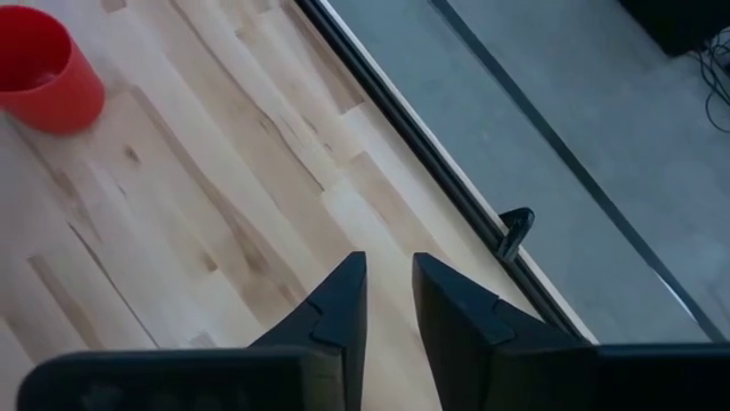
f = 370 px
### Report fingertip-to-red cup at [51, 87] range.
14.3 inches

